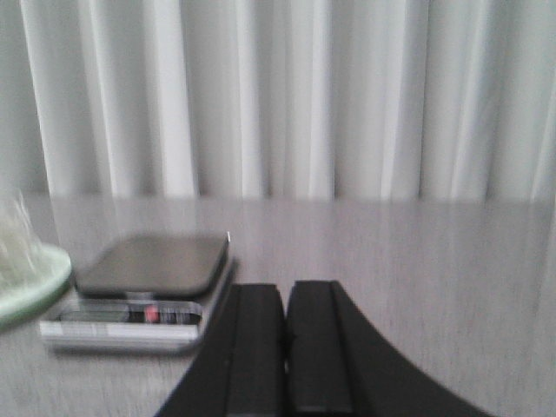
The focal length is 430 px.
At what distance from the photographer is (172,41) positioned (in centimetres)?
76.0

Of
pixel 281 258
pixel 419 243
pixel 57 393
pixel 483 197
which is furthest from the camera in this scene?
pixel 483 197

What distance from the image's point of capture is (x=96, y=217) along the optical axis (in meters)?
0.735

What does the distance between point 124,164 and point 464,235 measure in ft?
2.048

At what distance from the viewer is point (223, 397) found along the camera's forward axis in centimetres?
6.9

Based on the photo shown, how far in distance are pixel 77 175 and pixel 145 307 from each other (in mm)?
561

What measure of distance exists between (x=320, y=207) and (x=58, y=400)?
0.541 meters

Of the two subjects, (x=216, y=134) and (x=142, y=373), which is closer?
(x=142, y=373)

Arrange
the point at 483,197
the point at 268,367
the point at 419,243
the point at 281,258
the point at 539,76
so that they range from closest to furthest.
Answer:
the point at 268,367 → the point at 281,258 → the point at 419,243 → the point at 539,76 → the point at 483,197

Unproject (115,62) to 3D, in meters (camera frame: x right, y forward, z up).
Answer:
(-0.291, 0.784, 0.246)

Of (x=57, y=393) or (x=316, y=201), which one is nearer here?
(x=57, y=393)

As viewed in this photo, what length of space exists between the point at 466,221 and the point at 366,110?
0.258 meters

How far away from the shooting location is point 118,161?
0.839 metres

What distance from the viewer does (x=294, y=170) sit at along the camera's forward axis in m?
0.831

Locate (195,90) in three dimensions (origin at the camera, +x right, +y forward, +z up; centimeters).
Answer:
(-14.8, 80.1, 20.1)

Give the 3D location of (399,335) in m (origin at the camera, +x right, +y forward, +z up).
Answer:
(0.114, 0.394, -0.126)

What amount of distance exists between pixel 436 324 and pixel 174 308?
0.249 metres

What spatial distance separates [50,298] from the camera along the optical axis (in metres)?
0.465

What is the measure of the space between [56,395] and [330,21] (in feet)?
2.123

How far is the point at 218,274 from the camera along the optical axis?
0.461 metres

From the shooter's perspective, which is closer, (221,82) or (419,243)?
(419,243)

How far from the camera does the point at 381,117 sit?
30.56 inches

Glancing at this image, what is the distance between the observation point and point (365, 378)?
0.071 meters
